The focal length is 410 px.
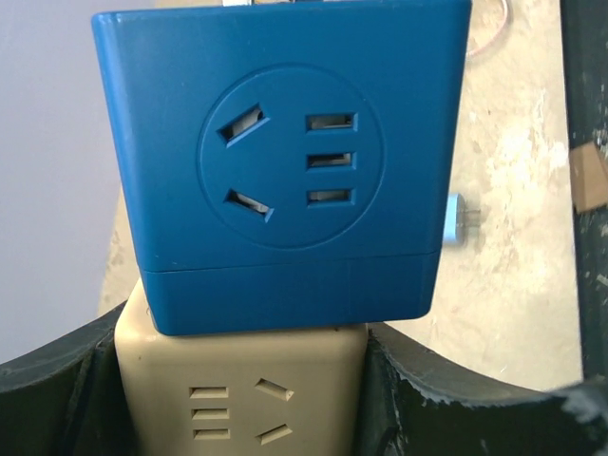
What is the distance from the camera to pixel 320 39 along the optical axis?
0.210ft

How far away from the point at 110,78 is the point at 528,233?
0.35 m

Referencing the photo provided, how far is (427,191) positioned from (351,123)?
0.063ft

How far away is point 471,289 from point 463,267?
2.0cm

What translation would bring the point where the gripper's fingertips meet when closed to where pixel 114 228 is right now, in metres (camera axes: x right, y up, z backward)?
(-0.334, 0.025, -0.587)

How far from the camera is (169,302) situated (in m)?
0.08

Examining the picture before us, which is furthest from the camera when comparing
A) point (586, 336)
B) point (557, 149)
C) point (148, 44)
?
point (557, 149)

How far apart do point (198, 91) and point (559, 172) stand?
1.172ft

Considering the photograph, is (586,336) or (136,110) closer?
(136,110)

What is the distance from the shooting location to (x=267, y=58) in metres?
0.06

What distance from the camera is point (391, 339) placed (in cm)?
9.9

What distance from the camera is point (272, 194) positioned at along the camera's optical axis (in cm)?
7.3

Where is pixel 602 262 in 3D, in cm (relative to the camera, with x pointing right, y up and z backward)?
(22.4, -2.6, -32.3)

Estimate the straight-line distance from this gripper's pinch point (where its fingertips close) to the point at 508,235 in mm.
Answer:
282

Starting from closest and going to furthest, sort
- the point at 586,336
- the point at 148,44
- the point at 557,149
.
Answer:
1. the point at 148,44
2. the point at 586,336
3. the point at 557,149

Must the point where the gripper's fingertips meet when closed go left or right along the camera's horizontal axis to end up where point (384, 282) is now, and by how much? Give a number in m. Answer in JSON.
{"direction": "right", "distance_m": 0.036}

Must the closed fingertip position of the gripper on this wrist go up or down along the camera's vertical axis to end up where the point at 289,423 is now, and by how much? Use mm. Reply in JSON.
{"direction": "down", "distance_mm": 20}

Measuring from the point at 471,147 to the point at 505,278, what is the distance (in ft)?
0.41

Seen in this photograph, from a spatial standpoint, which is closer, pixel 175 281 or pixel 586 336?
pixel 175 281

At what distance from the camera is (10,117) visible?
0.61 m

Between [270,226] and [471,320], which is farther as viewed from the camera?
[471,320]

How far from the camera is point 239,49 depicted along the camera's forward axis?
0.206 ft

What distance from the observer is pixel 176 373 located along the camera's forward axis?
0.282ft

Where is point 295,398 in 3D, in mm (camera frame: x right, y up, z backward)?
(-2, -38, -92)

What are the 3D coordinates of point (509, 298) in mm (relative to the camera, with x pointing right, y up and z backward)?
(166, -57, -343)

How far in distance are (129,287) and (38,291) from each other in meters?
0.14

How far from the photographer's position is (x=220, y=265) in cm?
7.7
